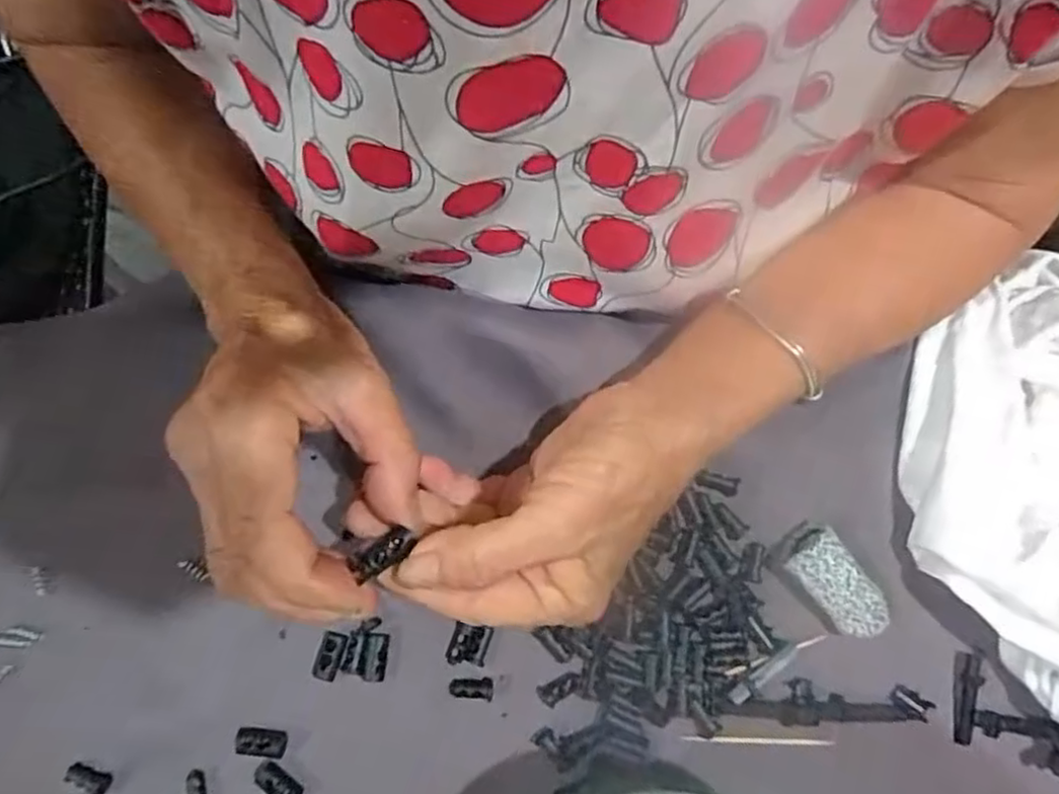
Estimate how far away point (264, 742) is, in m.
0.269
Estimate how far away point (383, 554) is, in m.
0.233
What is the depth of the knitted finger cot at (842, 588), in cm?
28.2
